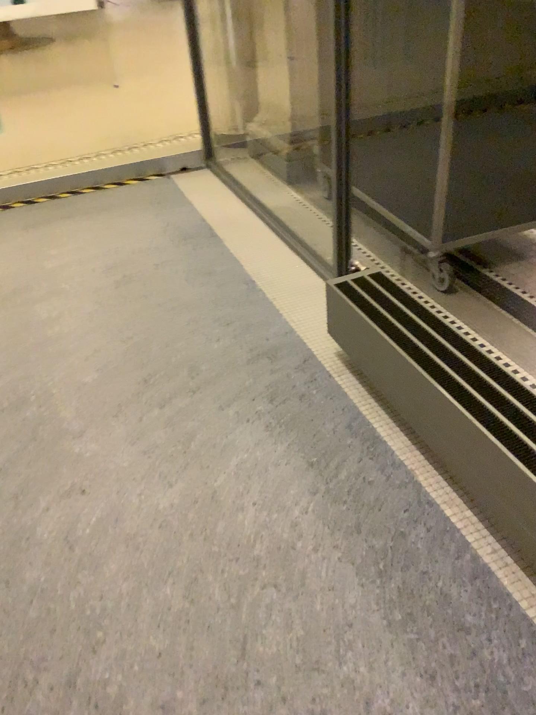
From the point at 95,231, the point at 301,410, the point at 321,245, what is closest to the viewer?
the point at 301,410

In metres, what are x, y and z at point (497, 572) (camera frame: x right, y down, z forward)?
(0.52, 0.51, 1.34)

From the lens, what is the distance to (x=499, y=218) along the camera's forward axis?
238 centimetres

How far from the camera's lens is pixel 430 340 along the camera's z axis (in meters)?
1.61

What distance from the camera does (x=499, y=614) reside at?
4.16ft

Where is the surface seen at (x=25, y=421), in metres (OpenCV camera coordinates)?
(-0.80, 0.24, 1.96)

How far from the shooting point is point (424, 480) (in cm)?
160

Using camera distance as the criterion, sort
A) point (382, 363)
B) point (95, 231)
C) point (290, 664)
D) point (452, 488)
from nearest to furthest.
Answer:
point (290, 664), point (452, 488), point (382, 363), point (95, 231)

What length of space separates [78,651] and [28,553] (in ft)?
1.10

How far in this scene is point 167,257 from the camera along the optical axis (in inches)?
113

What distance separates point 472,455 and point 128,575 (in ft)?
2.85

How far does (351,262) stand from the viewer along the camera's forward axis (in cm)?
255

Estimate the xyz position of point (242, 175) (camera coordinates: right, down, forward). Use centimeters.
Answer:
(-15, -110, 376)

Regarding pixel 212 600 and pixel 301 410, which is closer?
pixel 212 600

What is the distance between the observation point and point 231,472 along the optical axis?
169cm

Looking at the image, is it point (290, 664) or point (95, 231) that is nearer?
point (290, 664)

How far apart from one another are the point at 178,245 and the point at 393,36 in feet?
4.43

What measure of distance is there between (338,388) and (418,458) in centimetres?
39

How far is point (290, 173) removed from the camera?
142 inches

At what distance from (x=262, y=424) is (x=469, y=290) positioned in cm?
118

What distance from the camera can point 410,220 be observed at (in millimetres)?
2523

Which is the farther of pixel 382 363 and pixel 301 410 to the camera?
pixel 301 410

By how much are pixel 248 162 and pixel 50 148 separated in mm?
1777
